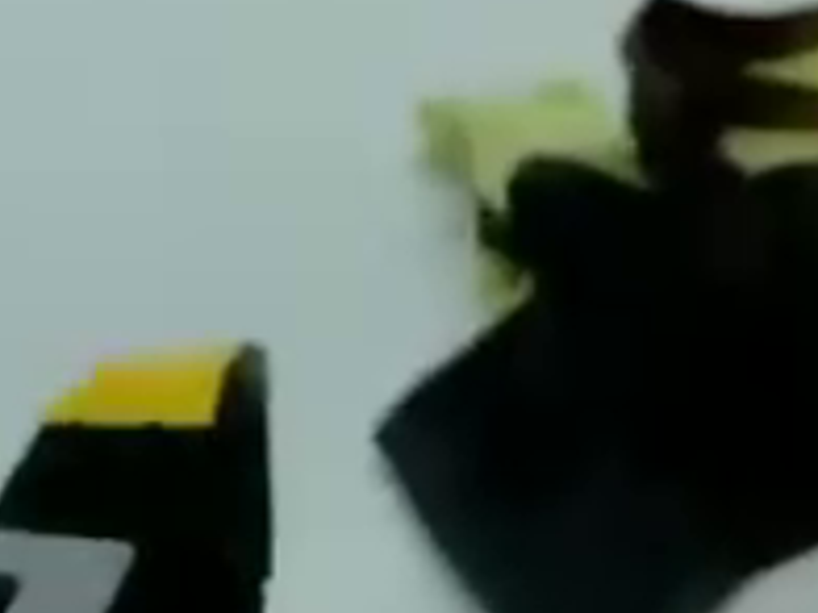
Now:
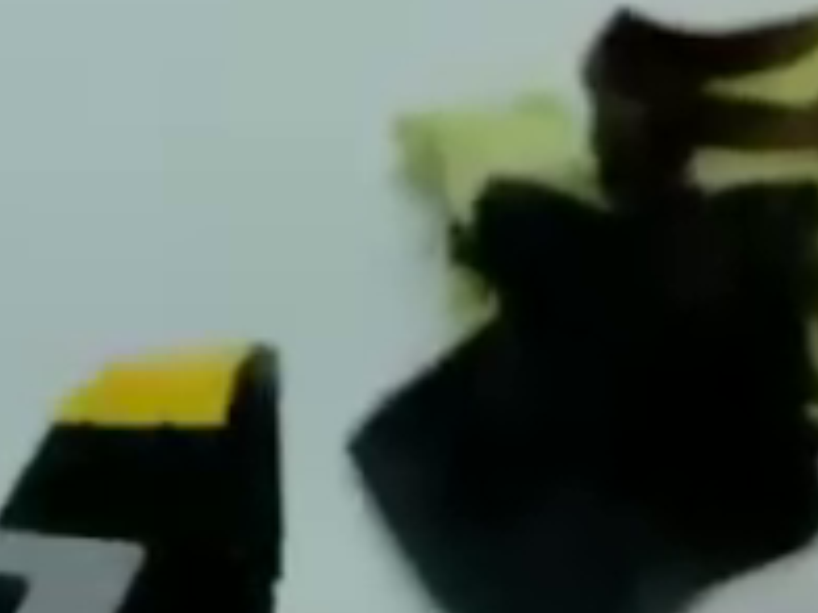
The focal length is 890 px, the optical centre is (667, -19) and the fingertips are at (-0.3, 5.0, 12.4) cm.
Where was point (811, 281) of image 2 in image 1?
out of view
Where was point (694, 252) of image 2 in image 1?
[734, 230]
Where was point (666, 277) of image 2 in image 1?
[706, 255]
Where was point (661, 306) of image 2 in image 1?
[704, 283]
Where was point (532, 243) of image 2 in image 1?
[567, 224]
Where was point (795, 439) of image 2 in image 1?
out of view
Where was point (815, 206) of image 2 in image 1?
out of view
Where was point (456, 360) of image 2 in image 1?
[492, 340]
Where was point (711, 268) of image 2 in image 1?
[750, 247]
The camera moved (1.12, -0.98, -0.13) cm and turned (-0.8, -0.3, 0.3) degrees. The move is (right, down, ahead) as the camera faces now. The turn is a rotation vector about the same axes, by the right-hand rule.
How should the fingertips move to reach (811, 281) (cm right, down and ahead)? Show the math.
In image 1: out of view, so can't triangulate
Estimated depth ≈ 23.1 cm
Right of the camera ≈ 3.9 cm
Down from the camera ≈ 8.2 cm
Offset = (right, down, depth) - fingertips = (3.9, 8.2, 23.1) - (-0.3, 5.0, 12.4) = (4.2, 3.2, 10.7) cm
If I closed now, would that point be between the fingertips? no
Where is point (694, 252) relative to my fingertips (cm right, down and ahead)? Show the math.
In image 1: (734, 230)
Lens distortion: small
Corrected for the turn = (734, 230) rotated by (0.8, 0.3, -0.3) degrees = (740, 216)
Parallax in x = 740 - 694 = 46 px
Pixels from centre = 740 - 667 = 73 px
Depth = (focal length * move right - pixels from centre * move ahead) / parallax = (890 * 1.12 - 73 * (-0.13)) / 46 = (996.8 - (-9.49)) / 46 = 1006.29 / 46 = 21.9 cm
Right of the camera ≈ 0.7 cm
Down from the camera ≈ 6.9 cm
Offset = (right, down, depth) - fingertips = (0.7, 6.9, 21.9) - (-0.3, 5.0, 12.4) = (1.0, 1.9, 9.5) cm
If I closed now, would that point be between the fingertips? no
